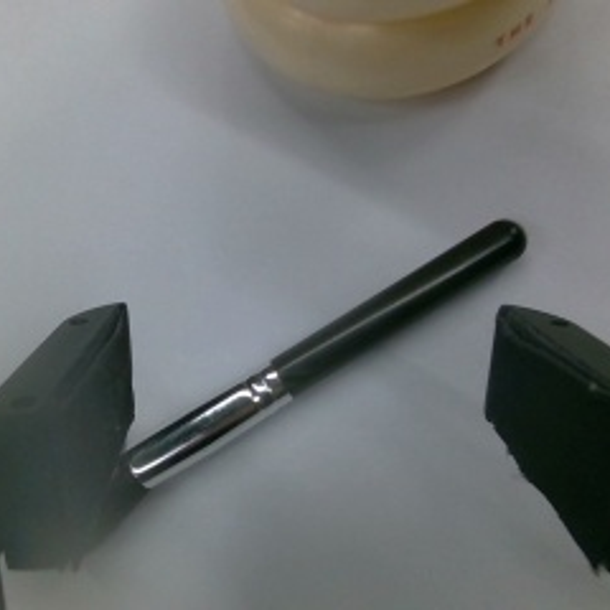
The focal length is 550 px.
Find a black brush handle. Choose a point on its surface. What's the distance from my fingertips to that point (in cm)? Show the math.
Where the fingertips would meet: at (304, 345), depth ≈ 11.2 cm
Black brush handle: at (318, 354), depth ≈ 14.5 cm
Ahead = object depth - fingertip depth = 14.5 - 11.2 = 3.3 cm
Right of the fingertips ≈ 0.7 cm
Down from the fingertips ≈ 0.5 cm
Distance = √(ahead² + right² + down²) = √(3.3² + 0.7² + 0.5²) = 3.4 cm
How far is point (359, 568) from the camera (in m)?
0.142
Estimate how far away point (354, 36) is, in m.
0.139
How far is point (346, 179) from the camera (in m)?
0.166
